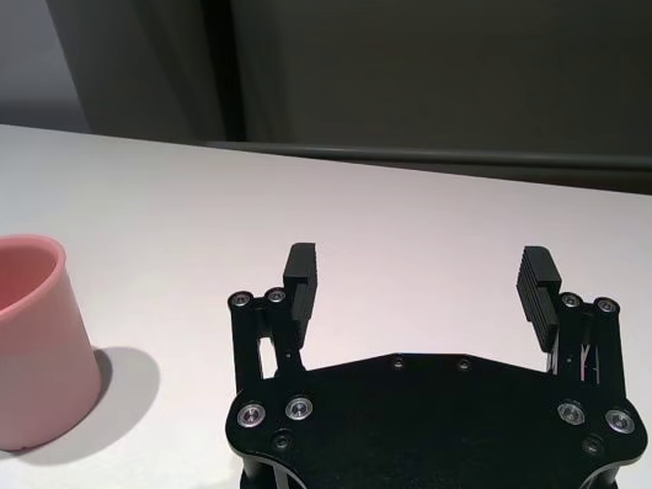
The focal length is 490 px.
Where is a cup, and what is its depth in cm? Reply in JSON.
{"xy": [43, 365], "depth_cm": 21.5}
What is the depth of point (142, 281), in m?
0.334
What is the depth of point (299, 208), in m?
0.416
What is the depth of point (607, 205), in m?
0.417
